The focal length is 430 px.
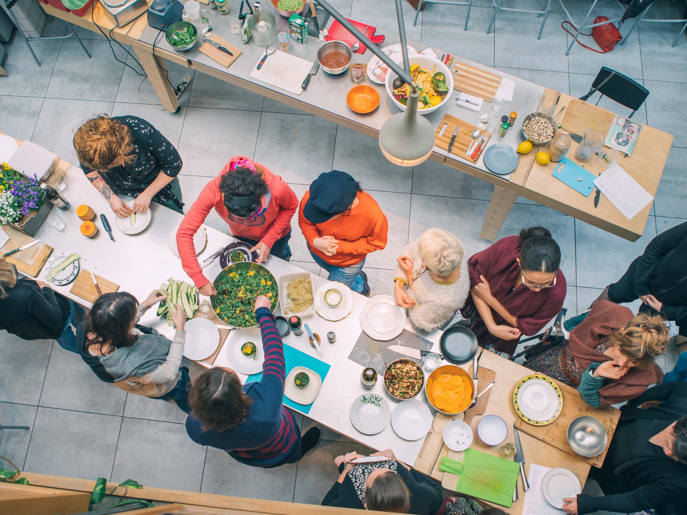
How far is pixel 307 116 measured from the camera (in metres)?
4.51

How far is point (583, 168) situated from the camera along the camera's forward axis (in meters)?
3.21

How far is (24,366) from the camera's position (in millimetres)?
3646

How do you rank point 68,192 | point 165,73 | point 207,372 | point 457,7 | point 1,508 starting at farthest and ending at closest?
1. point 457,7
2. point 165,73
3. point 68,192
4. point 207,372
5. point 1,508

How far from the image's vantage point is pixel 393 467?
237cm

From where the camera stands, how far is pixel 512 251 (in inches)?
102

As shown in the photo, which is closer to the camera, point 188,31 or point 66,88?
point 188,31

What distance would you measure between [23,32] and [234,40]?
2518 mm

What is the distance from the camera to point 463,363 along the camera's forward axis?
2615 millimetres

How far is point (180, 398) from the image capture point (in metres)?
2.87

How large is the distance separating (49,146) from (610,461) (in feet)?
17.7

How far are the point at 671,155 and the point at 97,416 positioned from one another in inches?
226

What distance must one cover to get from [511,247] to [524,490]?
1354 mm

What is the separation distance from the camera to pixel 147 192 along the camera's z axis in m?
2.92

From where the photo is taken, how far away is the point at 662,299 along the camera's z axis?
2.94 m

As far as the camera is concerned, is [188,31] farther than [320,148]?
No

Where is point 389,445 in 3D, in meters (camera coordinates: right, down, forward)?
(0.26, 1.08, 2.47)

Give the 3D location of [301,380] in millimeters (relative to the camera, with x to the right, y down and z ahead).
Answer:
(-247, 723, 2532)

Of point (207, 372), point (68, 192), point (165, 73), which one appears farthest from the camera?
point (165, 73)

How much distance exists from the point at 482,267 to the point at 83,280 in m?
2.60

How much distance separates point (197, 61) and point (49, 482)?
122 inches

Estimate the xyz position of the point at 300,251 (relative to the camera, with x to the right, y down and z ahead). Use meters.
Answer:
(-0.40, -0.05, 4.00)
